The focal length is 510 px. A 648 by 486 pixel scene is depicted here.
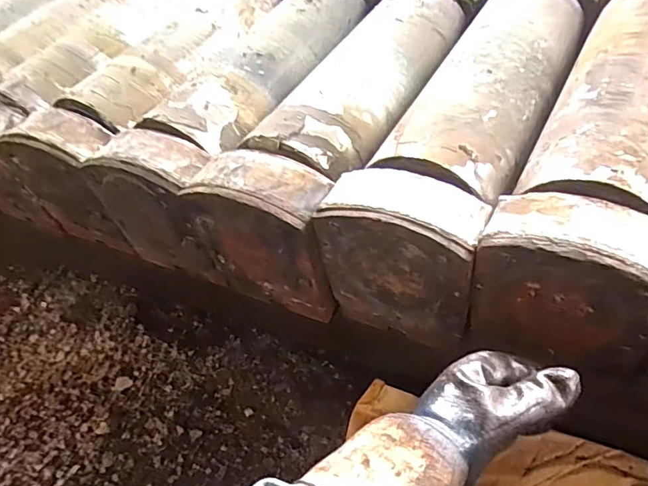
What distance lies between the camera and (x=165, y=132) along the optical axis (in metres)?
0.646

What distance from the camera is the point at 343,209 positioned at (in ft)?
1.588

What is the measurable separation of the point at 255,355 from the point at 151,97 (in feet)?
1.614

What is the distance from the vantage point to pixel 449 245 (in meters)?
0.433

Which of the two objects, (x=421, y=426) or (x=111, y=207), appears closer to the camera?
(x=421, y=426)

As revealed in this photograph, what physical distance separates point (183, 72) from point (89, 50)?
215 mm

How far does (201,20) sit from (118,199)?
1.244 ft

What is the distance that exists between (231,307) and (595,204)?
0.799m

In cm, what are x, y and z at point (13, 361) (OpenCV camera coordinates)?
(-62.7, 24.7, 107.8)

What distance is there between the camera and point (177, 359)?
3.348 feet

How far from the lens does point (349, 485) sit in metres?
0.283

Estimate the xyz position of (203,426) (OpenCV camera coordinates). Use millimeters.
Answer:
(-214, 330, 903)

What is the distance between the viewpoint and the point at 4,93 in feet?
2.811

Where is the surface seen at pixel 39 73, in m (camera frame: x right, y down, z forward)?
(-0.439, -0.258, 0.874)

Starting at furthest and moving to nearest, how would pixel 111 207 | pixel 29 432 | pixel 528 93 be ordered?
pixel 29 432 → pixel 111 207 → pixel 528 93

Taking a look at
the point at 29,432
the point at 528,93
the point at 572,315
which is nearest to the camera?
the point at 572,315

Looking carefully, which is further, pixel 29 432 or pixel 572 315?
pixel 29 432

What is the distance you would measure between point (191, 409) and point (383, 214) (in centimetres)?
65.3

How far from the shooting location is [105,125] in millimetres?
731

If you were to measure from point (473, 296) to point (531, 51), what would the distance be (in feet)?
1.098

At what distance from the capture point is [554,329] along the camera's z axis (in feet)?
1.462

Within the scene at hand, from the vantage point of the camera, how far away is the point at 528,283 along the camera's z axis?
0.421 m

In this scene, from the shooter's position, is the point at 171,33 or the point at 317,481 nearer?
the point at 317,481
